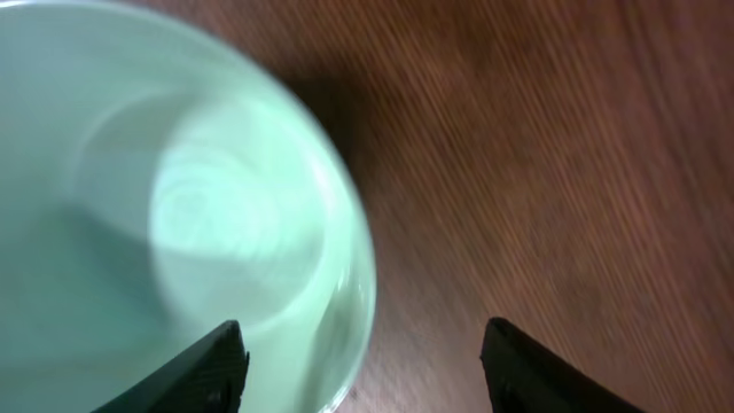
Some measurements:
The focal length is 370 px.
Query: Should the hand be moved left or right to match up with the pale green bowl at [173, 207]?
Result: left
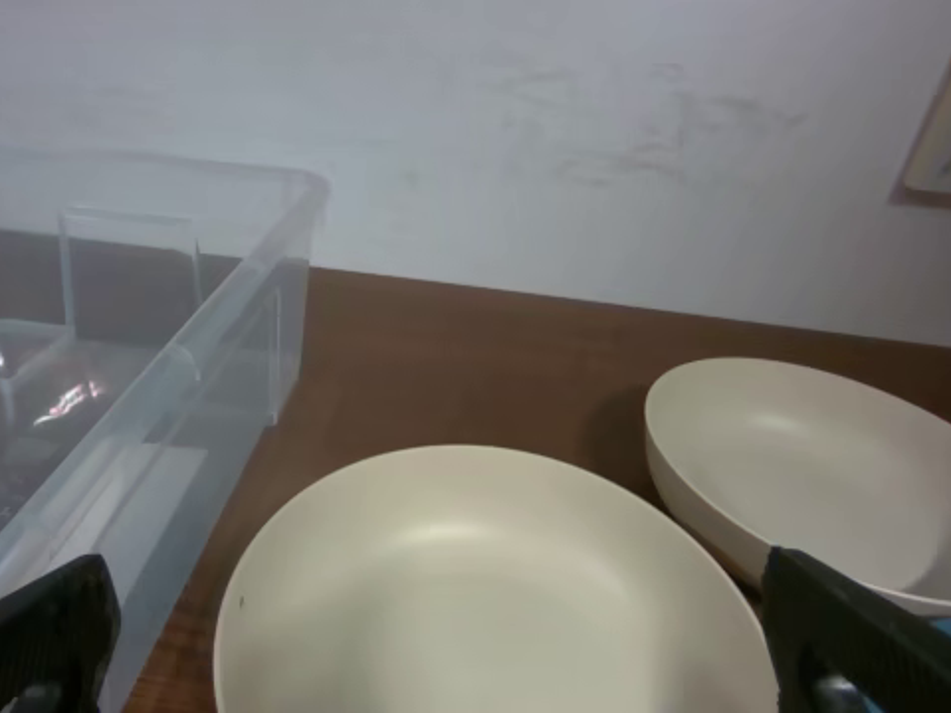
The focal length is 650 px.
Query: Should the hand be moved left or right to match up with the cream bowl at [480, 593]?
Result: right
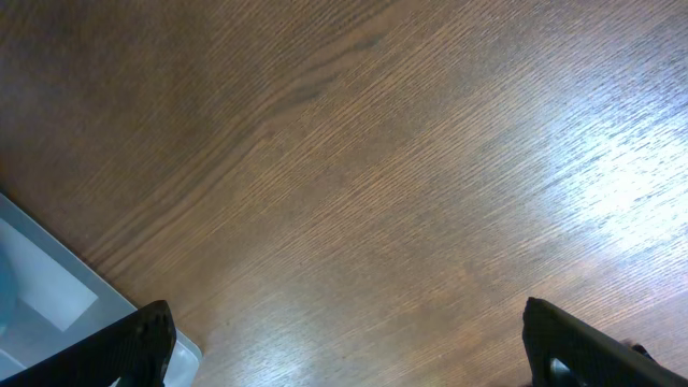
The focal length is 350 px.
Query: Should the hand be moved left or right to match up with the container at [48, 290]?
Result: left
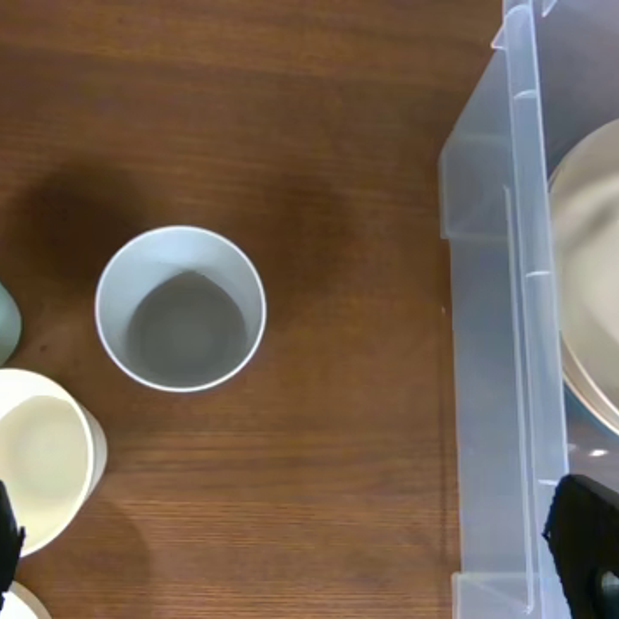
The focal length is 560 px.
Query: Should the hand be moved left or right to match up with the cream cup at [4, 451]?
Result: left
